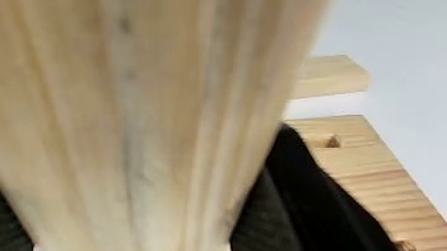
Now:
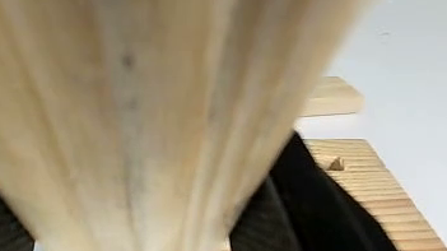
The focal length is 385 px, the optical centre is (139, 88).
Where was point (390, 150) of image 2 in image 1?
[394, 126]
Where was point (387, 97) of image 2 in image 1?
[397, 72]
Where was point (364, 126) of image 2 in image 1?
[370, 103]
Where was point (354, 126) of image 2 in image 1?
[359, 103]
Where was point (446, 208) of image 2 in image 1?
out of view
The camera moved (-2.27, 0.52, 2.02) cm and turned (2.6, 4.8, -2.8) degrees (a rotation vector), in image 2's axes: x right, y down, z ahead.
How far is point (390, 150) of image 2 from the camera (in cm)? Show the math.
In image 1: (394, 126)
Lens distortion: small
With the camera's turn undone = (394, 126) rotated by (-2.6, -4.8, 2.8) degrees = (349, 153)
Shift in x = 349 - 390 = -41 px
Pixels from centre = 349 - 139 = 210 px
Depth = (focal length · move right - pixels from centre · move ahead) / shift = (385 · (-2.27) - 210 · 2.02) / (-41) = (-873.95 - 424.2) / (-41) = -1298.15 / (-41) = 31.7 cm
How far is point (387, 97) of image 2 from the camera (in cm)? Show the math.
In image 1: (397, 72)
Lens distortion: small
With the camera's turn undone = (397, 72) rotated by (-2.6, -4.8, 2.8) degrees = (353, 101)
Shift in x = 353 - 387 = -34 px
Pixels from centre = 353 - 139 = 214 px
Depth = (focal length · move right - pixels from centre · move ahead) / shift = (385 · (-2.27) - 214 · 2.02) / (-34) = (-873.95 - 432.28) / (-34) = -1306.23 / (-34) = 38.4 cm
